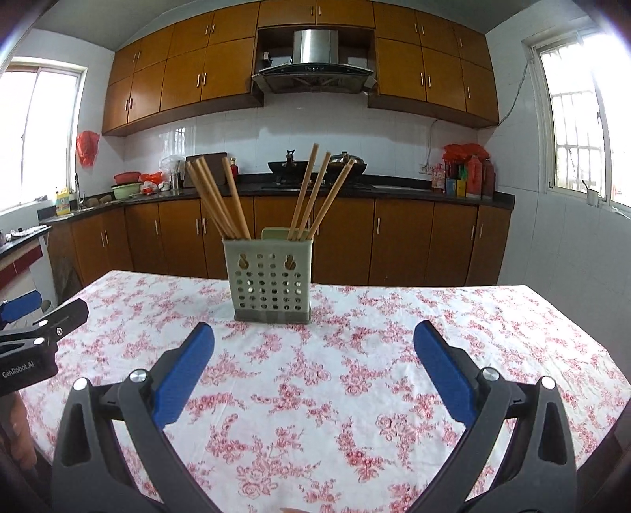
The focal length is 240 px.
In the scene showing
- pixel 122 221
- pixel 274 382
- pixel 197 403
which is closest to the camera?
pixel 197 403

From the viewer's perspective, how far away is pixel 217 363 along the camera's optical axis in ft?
0.934

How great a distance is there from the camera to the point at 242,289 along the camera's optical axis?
1.206 feet

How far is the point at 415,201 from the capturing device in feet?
4.695

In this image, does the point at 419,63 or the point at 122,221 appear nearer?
the point at 419,63

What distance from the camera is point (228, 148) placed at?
1869 millimetres

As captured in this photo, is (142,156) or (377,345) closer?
(377,345)

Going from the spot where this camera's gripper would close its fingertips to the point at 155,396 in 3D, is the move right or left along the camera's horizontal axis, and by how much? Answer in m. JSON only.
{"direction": "left", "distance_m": 0.055}

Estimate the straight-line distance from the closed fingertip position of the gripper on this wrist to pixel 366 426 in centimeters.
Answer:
16.6

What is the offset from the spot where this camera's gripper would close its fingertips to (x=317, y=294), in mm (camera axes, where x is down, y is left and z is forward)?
(37, -5, 356)

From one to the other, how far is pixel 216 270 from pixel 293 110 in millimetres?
1425

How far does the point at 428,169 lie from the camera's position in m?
1.877

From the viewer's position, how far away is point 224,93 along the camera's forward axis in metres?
1.383

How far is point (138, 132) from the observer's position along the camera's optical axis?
1792 millimetres

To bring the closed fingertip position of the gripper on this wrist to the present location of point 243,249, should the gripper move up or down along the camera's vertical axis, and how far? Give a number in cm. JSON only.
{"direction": "up", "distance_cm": 4.8}

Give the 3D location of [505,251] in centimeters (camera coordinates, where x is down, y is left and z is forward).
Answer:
(-4.5, -154.1, 150.4)

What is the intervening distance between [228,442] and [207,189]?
29.7cm

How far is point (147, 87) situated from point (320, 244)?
79.89 inches

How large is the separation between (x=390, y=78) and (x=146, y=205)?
201.1cm

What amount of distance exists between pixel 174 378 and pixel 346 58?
2357 mm

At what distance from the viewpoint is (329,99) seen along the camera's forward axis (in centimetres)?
172.4

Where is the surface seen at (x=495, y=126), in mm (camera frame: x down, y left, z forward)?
(-1141, -1571, 1430)

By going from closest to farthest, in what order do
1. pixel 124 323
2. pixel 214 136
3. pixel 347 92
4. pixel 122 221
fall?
pixel 124 323
pixel 122 221
pixel 347 92
pixel 214 136

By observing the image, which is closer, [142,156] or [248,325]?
[248,325]

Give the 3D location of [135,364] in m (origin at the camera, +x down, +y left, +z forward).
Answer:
(0.151, 0.253, 0.249)

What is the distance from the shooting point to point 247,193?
4.721 feet

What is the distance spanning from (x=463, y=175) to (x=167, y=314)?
84.94 inches
